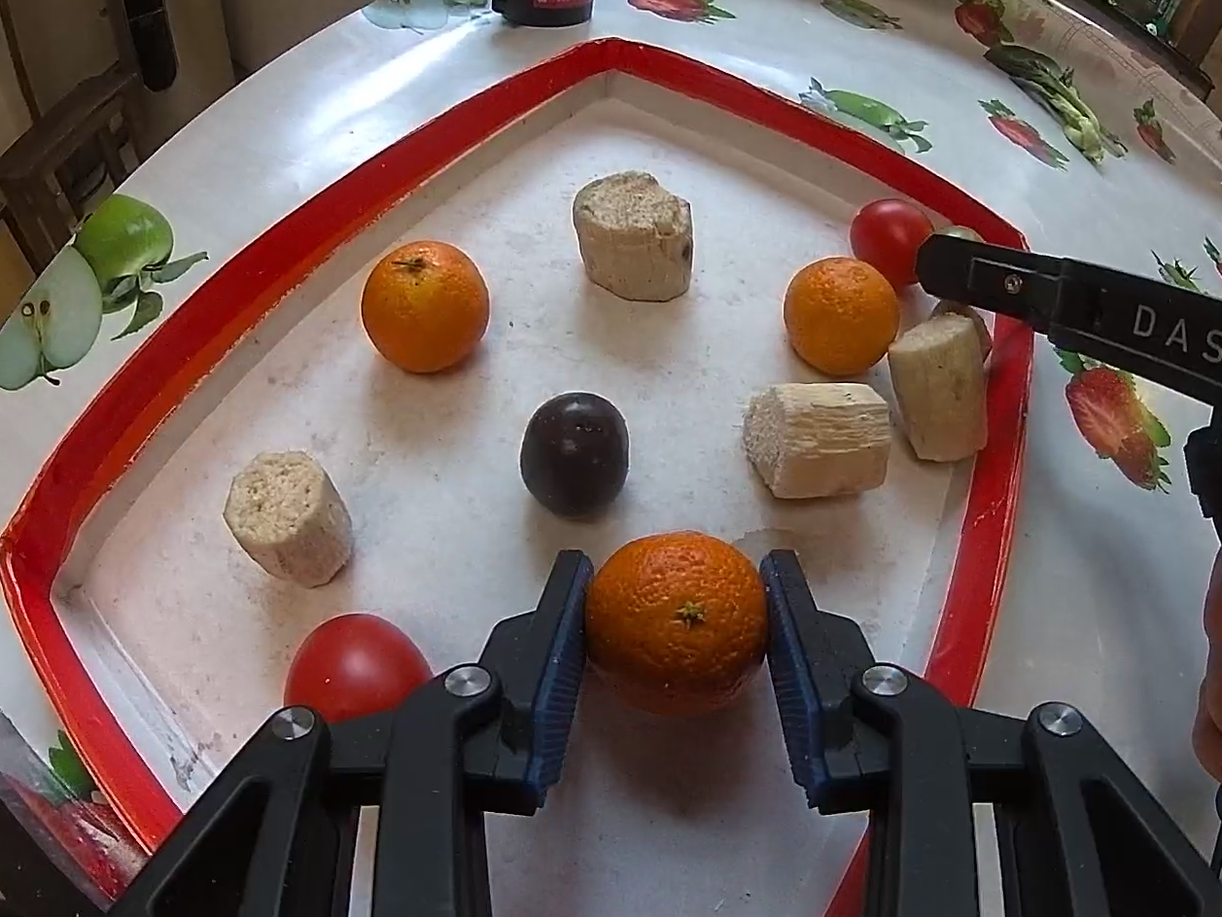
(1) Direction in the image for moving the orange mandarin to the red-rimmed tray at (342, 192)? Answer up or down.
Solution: up
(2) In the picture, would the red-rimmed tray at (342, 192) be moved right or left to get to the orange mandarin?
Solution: right
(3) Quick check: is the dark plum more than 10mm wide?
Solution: Yes
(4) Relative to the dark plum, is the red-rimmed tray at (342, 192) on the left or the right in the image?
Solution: left
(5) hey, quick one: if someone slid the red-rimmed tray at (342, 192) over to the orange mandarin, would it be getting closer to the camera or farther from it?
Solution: closer
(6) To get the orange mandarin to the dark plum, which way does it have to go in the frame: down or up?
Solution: up
